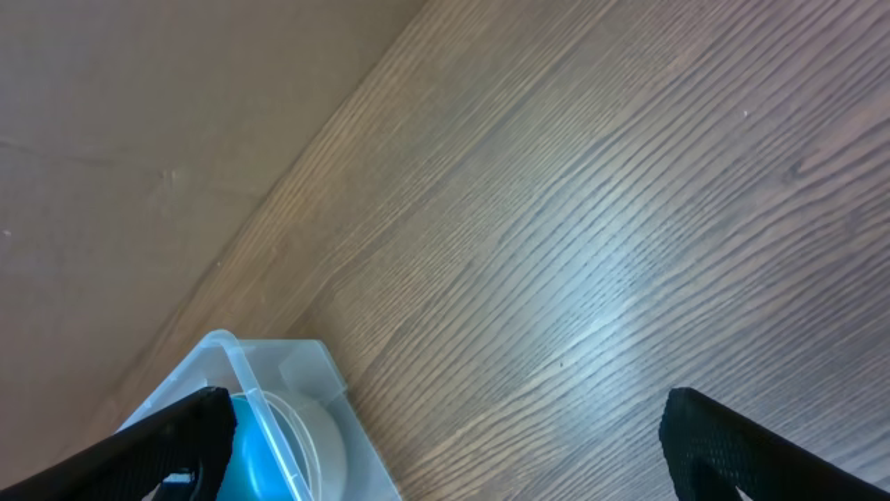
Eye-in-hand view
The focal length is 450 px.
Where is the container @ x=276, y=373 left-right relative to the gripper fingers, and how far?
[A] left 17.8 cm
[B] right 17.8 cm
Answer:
A
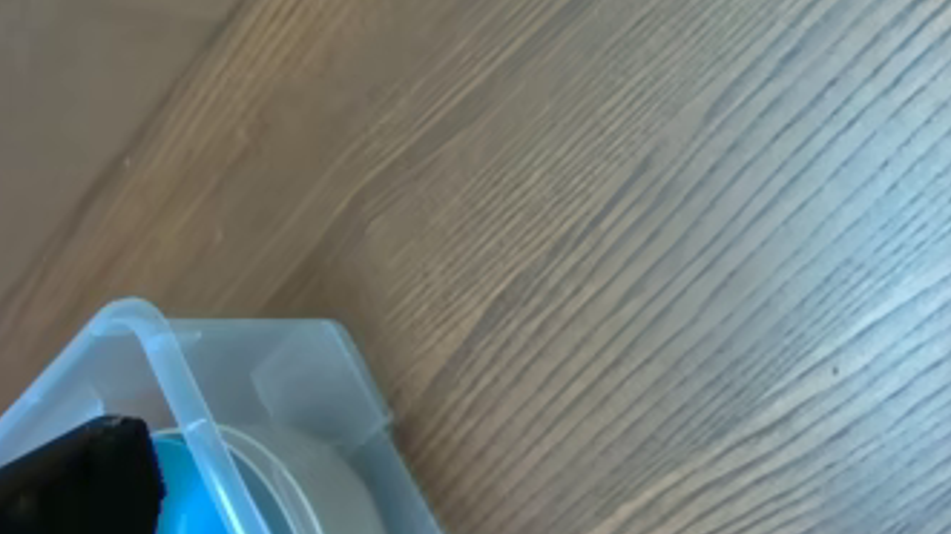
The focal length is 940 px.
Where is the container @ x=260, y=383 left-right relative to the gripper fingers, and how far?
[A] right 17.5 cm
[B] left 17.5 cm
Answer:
B
